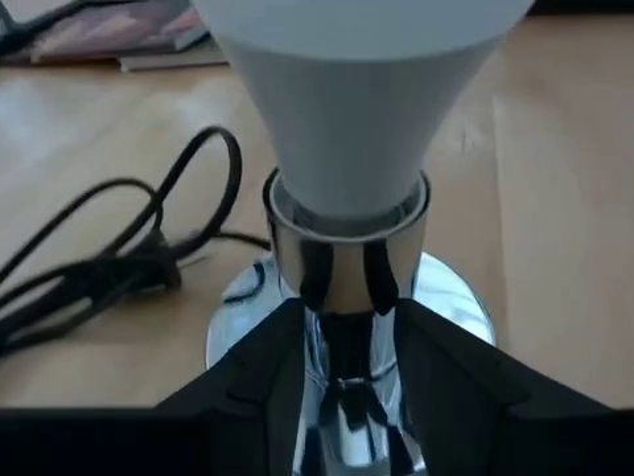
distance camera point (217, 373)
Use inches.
2.6in

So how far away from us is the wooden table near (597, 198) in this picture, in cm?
21.6cm

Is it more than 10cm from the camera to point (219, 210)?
yes

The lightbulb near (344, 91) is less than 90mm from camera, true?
yes

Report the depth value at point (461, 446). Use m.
0.070m

